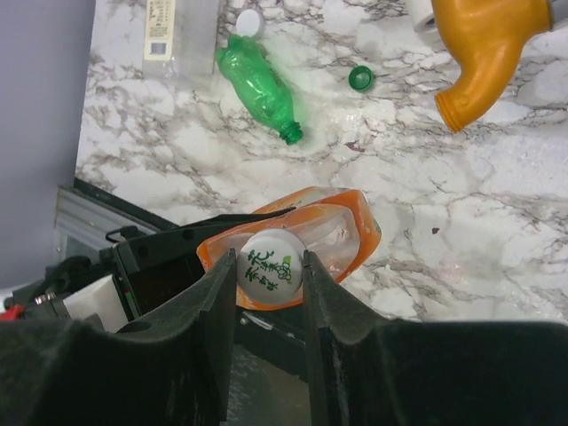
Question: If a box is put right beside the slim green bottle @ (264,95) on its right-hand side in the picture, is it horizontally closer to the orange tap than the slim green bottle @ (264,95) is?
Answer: Yes

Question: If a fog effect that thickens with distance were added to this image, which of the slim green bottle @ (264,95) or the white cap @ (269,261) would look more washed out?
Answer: The slim green bottle

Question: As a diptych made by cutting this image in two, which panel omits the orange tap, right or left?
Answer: Left

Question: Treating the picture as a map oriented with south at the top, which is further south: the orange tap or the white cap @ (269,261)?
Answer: The orange tap

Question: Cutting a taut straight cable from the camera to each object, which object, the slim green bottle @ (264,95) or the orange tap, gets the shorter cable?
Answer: The orange tap

